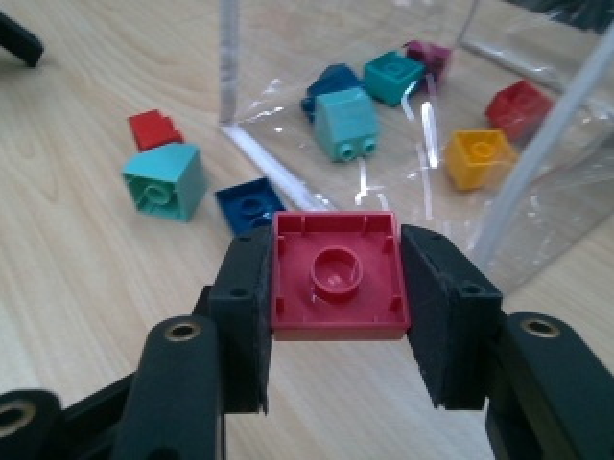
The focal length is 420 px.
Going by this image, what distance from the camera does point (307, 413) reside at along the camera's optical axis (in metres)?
0.169

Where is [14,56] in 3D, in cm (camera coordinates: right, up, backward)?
(-24.7, 14.6, -34.6)

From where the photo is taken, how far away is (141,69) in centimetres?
33.6

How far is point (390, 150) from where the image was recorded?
27.6 centimetres

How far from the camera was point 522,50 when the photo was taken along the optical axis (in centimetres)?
36.7

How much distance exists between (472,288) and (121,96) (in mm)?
310

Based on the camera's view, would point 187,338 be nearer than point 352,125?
Yes

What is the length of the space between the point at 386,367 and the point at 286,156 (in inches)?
5.76

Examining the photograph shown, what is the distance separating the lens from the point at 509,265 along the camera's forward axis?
0.219 m

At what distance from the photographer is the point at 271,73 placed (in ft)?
1.092

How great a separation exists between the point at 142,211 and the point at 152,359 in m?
0.189

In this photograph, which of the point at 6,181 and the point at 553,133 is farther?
the point at 6,181

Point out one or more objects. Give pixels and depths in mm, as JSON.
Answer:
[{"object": "dark red brick", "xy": [338, 275], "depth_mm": 101}]

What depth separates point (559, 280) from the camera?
21.5cm

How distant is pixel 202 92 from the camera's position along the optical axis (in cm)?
31.7

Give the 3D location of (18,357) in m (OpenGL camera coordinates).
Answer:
(-0.126, -0.056, -0.179)

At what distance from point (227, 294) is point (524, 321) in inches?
1.98

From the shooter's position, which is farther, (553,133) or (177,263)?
(177,263)
